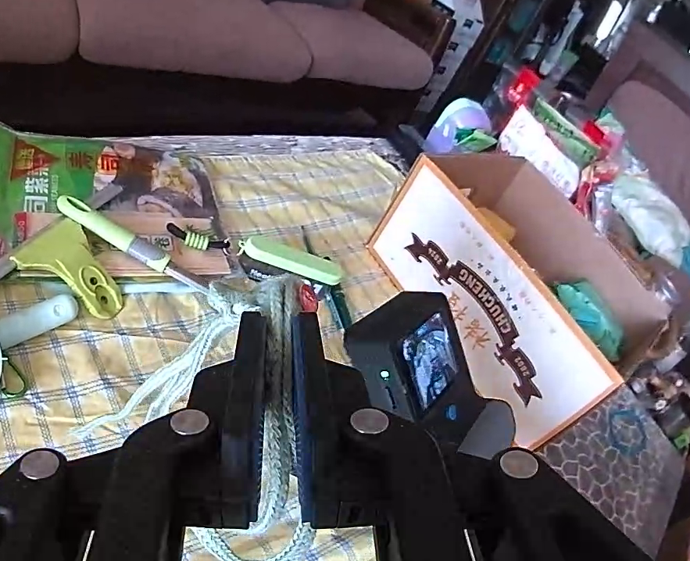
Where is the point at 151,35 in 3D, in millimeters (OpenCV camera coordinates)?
(-411, -526, 885)

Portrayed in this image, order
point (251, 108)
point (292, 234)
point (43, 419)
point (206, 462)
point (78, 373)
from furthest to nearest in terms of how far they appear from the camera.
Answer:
point (251, 108)
point (292, 234)
point (78, 373)
point (43, 419)
point (206, 462)

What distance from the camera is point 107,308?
1.238 feet

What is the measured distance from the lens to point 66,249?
358mm

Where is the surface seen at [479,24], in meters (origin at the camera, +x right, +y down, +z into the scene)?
(0.715, -1.240, 2.108)

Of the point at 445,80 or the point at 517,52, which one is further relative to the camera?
the point at 517,52

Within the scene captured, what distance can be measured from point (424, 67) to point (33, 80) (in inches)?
50.82

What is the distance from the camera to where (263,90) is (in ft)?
3.867

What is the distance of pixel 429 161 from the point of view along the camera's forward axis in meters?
0.534

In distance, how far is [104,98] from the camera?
0.903 meters

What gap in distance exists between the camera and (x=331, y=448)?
7.8 cm

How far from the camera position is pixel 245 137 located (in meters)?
0.678

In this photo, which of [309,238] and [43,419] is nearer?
[43,419]

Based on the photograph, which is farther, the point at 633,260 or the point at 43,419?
the point at 633,260

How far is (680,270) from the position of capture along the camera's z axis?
1356mm

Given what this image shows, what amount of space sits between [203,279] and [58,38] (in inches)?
28.11

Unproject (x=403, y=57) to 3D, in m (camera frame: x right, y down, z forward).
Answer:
(0.216, -0.744, 1.505)

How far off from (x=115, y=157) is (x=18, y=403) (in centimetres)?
30.8

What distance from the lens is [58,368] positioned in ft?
1.060

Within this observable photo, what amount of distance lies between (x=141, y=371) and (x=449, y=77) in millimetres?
2367

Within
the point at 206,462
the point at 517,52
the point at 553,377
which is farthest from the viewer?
the point at 517,52

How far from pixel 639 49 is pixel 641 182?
77.3 cm

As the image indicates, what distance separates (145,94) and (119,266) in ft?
2.411
